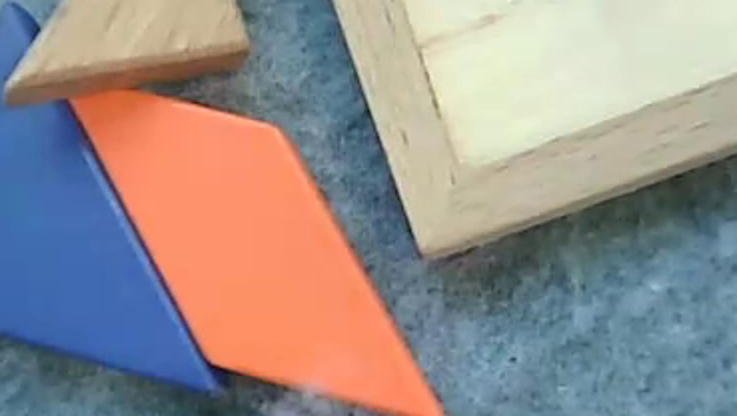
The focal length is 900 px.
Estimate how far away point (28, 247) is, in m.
0.129
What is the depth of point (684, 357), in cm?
13.0
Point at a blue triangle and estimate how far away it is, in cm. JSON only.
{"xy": [36, 261], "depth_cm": 12.9}
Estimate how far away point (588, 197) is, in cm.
12.4
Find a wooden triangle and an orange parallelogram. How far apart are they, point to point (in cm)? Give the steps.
Wooden triangle: pixel (152, 13), depth ≈ 12.6 cm
Orange parallelogram: pixel (276, 297), depth ≈ 12.6 cm
Gap across the image ≈ 4.3 cm
Depth gap = 12.6 - 12.6 = 0.0 cm
Straight-line distance = √(gap across the image² + depth gap²) = √(4.3² + 0.0²) = 4.3 cm
